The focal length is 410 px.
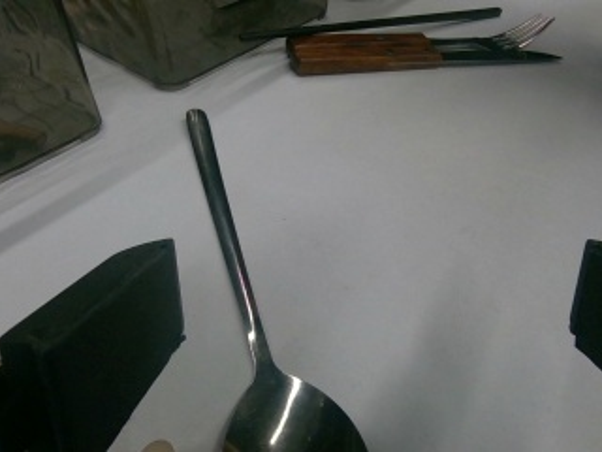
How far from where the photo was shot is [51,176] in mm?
176

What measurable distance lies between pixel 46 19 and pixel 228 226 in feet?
0.318

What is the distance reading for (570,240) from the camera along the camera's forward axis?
17.4 cm

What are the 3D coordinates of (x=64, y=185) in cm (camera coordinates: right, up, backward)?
(-9.5, 1.6, -17.3)

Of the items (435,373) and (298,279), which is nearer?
(435,373)

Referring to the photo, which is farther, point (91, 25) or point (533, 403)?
point (91, 25)

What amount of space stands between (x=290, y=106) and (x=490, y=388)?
0.540ft

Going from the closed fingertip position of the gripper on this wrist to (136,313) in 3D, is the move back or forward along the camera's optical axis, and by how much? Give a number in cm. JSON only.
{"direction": "back", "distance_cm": 4.4}

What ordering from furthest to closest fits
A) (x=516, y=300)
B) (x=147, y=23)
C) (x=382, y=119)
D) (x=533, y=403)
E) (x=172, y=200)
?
(x=382, y=119) > (x=147, y=23) > (x=172, y=200) > (x=516, y=300) > (x=533, y=403)

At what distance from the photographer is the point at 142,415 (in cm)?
11.9

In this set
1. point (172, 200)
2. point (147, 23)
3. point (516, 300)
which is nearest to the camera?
point (516, 300)

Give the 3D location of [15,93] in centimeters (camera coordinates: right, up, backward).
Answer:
(-10.3, 4.8, -15.8)

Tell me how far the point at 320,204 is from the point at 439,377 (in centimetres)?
8.4

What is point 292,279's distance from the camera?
152mm

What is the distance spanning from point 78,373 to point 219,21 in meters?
0.206

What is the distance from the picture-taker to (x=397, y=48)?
0.841 feet

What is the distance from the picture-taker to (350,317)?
0.143 metres

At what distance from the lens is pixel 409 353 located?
13.6 centimetres

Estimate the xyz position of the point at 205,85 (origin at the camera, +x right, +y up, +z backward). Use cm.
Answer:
(-5.1, 7.6, -22.7)

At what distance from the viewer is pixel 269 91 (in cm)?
22.9

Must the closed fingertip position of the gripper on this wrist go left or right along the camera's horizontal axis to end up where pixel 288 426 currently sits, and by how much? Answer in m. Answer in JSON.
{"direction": "left", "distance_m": 0.023}

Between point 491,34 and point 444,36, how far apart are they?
4.3 centimetres

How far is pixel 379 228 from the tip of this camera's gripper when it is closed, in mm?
60

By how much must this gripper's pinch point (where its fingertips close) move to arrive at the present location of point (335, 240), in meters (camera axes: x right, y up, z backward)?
(-0.006, 0.002, -0.053)

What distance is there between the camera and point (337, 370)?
0.131 meters

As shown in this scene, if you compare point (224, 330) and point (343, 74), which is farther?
point (343, 74)
